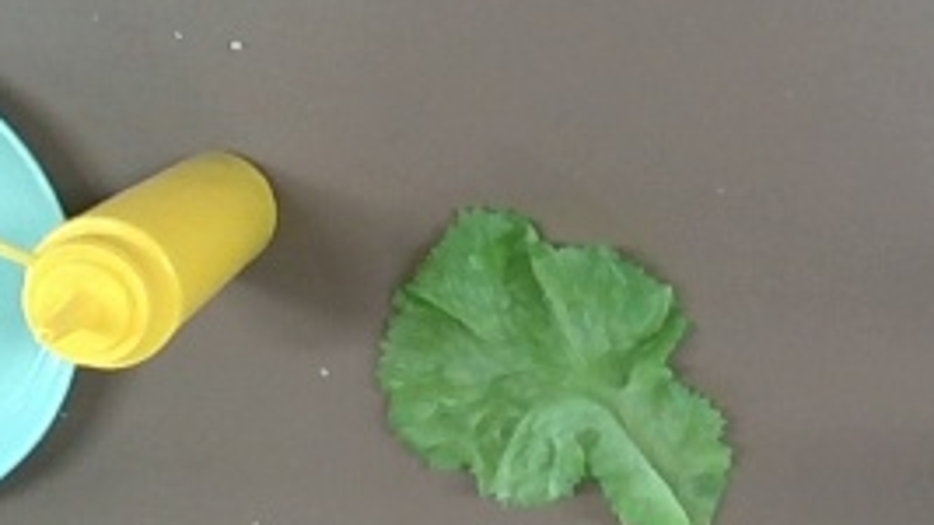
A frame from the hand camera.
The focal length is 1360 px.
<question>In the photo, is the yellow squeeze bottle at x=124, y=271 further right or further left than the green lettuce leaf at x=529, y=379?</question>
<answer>Left</answer>
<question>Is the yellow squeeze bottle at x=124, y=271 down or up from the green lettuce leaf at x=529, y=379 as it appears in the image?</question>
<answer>Up</answer>
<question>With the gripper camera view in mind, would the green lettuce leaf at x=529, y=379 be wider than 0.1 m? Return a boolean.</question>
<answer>True</answer>
